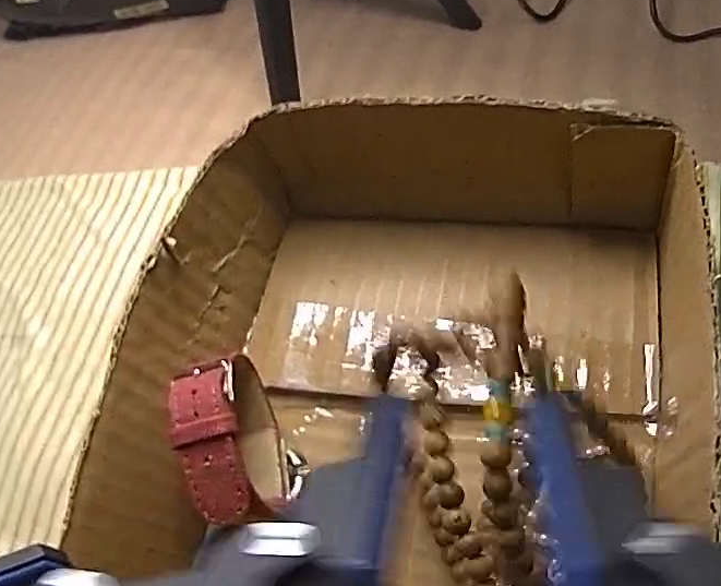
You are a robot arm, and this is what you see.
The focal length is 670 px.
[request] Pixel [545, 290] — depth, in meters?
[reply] roughly 0.238 m
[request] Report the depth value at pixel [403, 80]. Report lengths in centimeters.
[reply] roughly 32.9 cm
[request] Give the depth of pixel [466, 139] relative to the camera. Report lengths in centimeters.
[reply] roughly 22.8 cm
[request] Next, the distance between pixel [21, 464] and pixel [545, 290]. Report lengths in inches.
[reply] roughly 9.4 in
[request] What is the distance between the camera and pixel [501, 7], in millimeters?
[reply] roughly 339 mm
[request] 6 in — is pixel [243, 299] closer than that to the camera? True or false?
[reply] false
